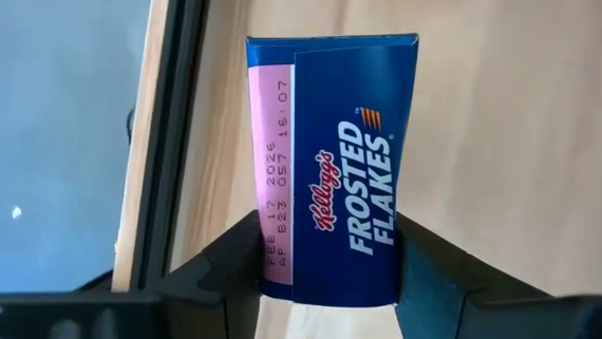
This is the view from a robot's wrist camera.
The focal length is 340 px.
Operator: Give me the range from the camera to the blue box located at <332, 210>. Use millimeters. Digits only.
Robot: 85
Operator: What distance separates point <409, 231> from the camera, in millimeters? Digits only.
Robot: 89
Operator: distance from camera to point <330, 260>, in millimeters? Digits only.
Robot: 87
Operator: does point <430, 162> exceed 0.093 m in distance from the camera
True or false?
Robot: True.
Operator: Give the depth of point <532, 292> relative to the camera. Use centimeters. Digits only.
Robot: 6
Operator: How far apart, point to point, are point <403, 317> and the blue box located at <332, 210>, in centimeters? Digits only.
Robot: 3
